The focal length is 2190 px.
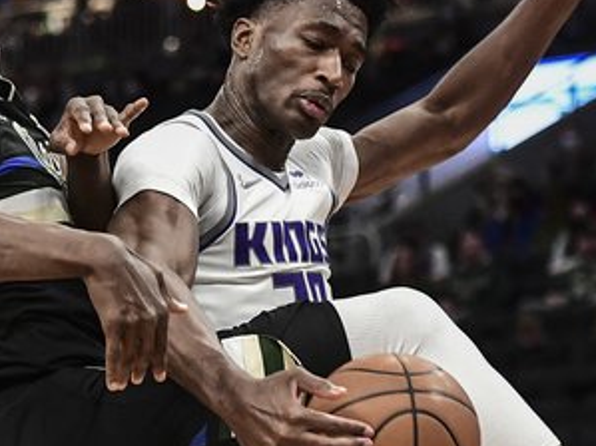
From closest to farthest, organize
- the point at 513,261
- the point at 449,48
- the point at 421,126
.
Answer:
1. the point at 421,126
2. the point at 513,261
3. the point at 449,48

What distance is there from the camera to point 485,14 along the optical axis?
876 inches

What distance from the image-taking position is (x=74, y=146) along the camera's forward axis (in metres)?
4.17

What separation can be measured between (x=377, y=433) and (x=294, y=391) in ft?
0.54

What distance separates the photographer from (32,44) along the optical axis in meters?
25.4

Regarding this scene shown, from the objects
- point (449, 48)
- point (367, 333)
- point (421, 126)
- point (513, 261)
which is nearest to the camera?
point (367, 333)

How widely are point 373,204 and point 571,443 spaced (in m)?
6.54

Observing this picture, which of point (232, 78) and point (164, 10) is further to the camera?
point (164, 10)

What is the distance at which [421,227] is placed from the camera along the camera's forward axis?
18989mm

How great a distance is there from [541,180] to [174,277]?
16260 millimetres

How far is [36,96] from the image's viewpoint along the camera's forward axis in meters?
23.6

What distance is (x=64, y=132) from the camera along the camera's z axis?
4190mm

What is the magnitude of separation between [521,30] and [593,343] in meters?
10.3

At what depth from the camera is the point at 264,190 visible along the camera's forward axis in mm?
4857

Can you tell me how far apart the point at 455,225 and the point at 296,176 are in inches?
594

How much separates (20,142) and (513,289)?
12.9 metres

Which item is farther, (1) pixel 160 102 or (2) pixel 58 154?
(1) pixel 160 102

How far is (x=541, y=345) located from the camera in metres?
15.9

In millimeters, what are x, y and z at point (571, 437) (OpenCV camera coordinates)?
(1729, 1357, 13808)

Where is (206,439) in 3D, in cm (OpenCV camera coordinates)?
(-17, 40, 408)

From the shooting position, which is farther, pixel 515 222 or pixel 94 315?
pixel 515 222

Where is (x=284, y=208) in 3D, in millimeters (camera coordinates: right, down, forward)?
(-31, -33, 4863)

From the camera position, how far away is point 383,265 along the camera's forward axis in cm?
1828
